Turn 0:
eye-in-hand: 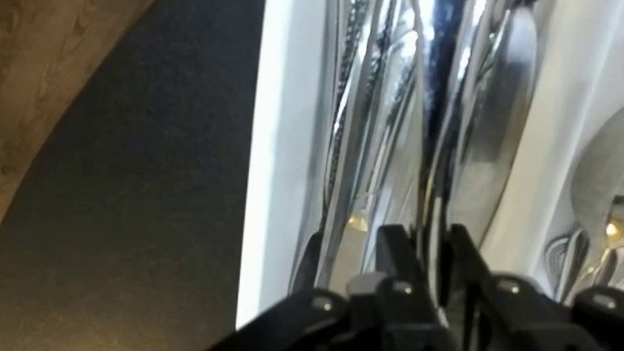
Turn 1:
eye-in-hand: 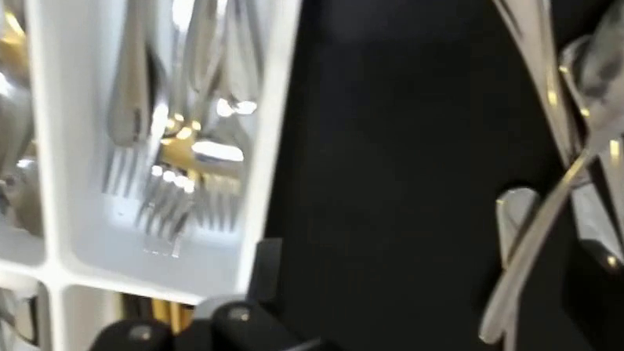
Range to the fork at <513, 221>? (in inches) 11.2 inches.
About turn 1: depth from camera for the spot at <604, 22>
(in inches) 9.6 inches.
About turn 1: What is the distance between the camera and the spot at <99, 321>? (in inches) 12.9 inches.
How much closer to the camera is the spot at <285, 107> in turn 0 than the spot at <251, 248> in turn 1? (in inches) 2.9 inches.
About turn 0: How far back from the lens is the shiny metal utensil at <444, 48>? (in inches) 6.9 inches.
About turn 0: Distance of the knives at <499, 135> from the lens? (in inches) 8.2 inches.
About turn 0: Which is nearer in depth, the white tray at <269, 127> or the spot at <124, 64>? The white tray at <269, 127>.
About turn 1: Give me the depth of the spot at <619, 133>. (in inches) 9.9 inches.
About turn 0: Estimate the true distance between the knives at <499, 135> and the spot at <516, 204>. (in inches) 1.2 inches.
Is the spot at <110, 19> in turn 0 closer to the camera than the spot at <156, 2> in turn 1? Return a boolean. False
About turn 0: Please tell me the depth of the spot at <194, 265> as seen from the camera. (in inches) 10.9 inches.
